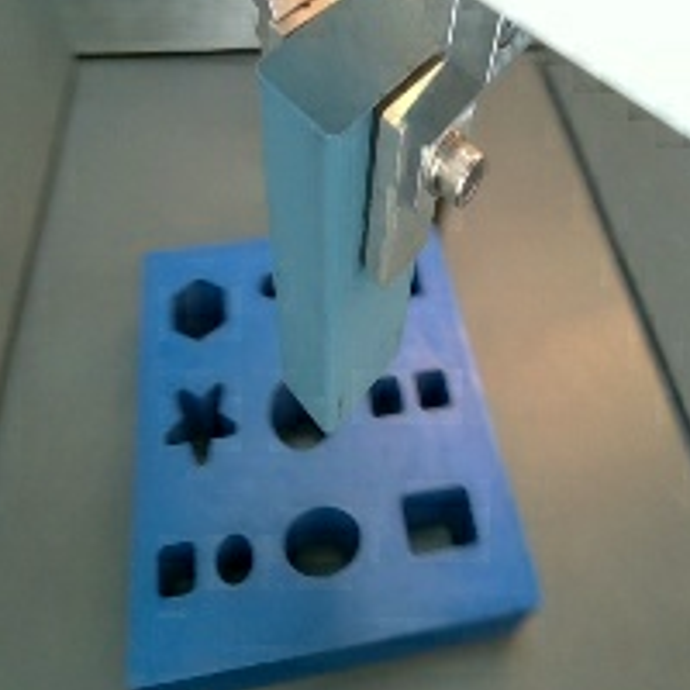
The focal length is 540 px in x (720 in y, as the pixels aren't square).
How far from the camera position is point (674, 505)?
400mm

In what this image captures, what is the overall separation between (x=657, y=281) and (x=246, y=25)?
45.8 centimetres

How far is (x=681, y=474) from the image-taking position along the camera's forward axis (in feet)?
1.348

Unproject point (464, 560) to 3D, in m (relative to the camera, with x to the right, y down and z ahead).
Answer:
(0.068, 0.093, 0.320)

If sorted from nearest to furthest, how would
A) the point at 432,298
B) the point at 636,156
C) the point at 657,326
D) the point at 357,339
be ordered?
the point at 357,339 → the point at 432,298 → the point at 657,326 → the point at 636,156

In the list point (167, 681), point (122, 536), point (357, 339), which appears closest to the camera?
point (357, 339)

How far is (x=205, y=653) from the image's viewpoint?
0.285 meters

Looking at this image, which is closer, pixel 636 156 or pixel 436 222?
pixel 436 222

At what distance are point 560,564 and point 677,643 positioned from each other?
0.075 m

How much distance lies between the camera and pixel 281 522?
1.049ft

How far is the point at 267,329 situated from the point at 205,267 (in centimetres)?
6.5

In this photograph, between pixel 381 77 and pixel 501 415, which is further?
pixel 501 415

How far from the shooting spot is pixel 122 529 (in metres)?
0.358

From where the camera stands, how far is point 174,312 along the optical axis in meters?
0.387

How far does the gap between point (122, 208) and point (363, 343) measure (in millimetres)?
381

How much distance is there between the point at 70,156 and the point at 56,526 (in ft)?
0.948

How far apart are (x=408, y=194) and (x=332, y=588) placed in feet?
0.740

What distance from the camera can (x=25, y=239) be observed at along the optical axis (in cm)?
45.7

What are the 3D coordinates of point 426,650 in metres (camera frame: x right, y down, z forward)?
(0.049, 0.139, 0.335)

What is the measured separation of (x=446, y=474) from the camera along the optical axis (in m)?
0.342

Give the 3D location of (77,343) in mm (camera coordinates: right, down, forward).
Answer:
(-213, -1, 419)

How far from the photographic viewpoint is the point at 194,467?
12.96 inches
